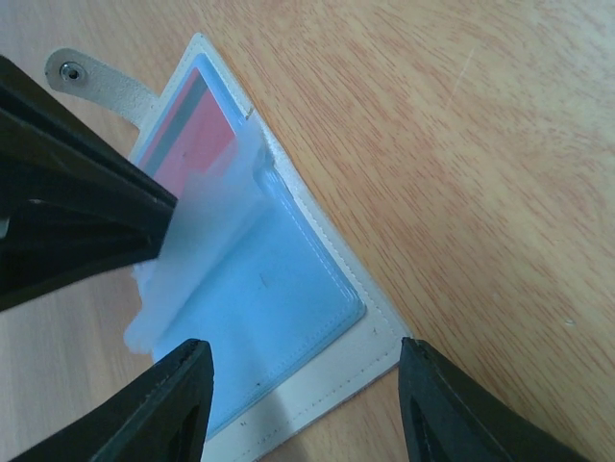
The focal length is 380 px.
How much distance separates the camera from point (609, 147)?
0.08 m

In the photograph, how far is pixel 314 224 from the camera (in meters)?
0.12

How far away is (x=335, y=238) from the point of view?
0.377 feet

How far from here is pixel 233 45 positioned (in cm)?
15.8

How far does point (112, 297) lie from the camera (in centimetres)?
20.6

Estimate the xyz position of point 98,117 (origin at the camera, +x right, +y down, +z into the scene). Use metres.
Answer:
(-0.133, -0.071, 0.241)

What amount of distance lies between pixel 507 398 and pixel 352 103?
0.294 feet

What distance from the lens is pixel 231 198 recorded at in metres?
0.14

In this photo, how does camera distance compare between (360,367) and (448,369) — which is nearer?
(448,369)

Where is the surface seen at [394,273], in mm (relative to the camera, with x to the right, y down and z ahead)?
(25, 13, 103)

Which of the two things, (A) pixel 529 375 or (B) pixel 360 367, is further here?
(B) pixel 360 367

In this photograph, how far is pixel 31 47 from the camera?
35.9 cm

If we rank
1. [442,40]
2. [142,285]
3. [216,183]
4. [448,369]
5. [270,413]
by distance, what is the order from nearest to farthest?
1. [448,369]
2. [442,40]
3. [270,413]
4. [216,183]
5. [142,285]

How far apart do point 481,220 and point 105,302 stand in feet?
0.66

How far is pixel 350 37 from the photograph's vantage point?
120mm

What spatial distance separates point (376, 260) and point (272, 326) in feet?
0.14

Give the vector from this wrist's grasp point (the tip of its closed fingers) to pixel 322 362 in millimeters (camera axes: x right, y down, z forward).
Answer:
(5, 7, 18)

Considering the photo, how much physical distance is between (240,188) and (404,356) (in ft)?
0.27

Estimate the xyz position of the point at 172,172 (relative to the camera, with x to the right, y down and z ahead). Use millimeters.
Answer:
(-61, -25, 173)

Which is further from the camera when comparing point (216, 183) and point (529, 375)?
point (216, 183)

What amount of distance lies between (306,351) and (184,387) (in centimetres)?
4.9

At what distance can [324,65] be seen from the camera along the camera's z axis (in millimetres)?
126

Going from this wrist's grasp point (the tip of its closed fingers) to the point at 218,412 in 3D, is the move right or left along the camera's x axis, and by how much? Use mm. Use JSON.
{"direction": "left", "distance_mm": 33}

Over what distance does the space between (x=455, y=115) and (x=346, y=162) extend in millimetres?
34

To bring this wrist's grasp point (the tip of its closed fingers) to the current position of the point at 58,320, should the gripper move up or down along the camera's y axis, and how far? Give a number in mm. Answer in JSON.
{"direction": "down", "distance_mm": 29}

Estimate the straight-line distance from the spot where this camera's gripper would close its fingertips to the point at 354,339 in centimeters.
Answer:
1.9

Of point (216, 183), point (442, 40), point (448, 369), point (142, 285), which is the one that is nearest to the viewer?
point (448, 369)
